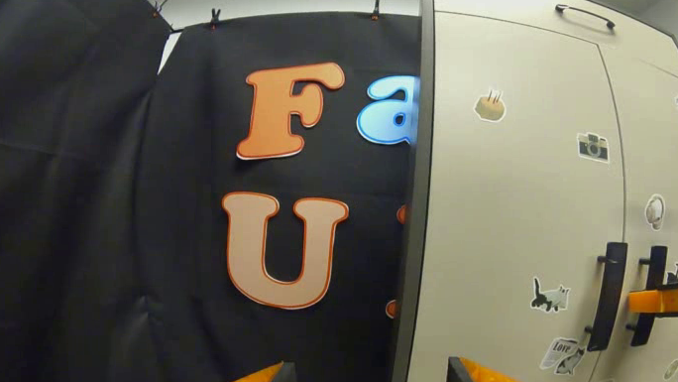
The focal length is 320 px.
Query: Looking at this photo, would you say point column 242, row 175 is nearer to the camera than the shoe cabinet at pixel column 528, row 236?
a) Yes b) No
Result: b
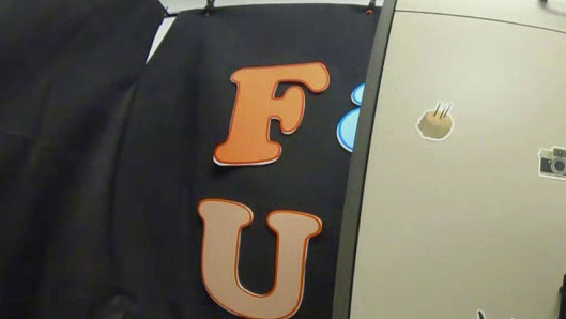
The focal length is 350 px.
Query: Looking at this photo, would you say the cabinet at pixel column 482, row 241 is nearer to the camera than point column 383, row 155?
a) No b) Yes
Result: b
